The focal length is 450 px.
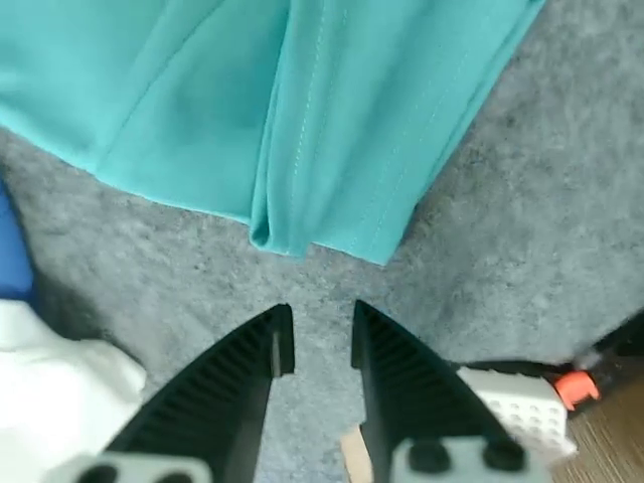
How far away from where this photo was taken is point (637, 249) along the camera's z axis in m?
0.202

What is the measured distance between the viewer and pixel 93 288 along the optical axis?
0.187 metres

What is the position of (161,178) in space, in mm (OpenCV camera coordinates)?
(-55, -22, 157)

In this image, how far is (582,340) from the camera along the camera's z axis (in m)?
0.227

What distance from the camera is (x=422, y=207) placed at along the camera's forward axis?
18.2 centimetres

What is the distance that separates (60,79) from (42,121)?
14mm

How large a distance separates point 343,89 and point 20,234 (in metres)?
0.128

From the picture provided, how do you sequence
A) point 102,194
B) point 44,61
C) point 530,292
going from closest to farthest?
point 44,61
point 102,194
point 530,292

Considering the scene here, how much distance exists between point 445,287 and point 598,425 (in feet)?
0.460

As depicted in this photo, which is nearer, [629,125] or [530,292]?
[629,125]

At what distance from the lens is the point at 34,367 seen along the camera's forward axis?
16.5cm

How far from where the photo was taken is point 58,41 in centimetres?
13.5

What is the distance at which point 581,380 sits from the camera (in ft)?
0.763

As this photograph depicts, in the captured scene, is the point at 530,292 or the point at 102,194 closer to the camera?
the point at 102,194

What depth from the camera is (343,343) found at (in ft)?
0.703

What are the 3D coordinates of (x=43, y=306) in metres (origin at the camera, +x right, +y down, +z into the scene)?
(-0.115, 0.026, 0.189)

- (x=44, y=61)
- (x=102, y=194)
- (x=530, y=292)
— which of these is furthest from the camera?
(x=530, y=292)

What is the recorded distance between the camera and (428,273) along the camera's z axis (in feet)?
0.652

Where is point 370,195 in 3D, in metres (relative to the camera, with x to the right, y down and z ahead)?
(0.020, -0.018, 0.177)

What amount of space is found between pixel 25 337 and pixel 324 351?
121 millimetres

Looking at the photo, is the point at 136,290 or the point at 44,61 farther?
the point at 136,290

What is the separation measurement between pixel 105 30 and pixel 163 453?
12.1cm

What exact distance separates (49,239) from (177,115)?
0.243 ft
